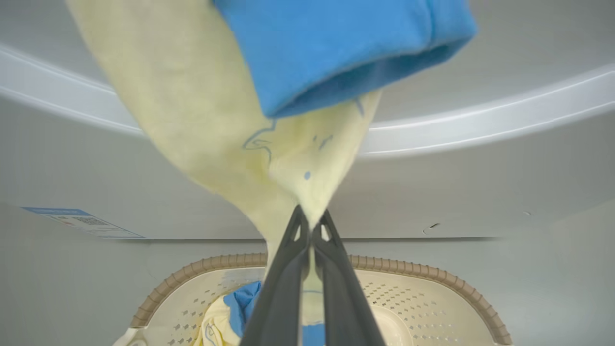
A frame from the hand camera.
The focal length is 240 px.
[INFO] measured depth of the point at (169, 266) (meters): 0.291
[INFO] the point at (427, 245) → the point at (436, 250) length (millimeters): 12
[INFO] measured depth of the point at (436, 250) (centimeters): 29.3
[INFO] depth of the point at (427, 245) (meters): 0.297
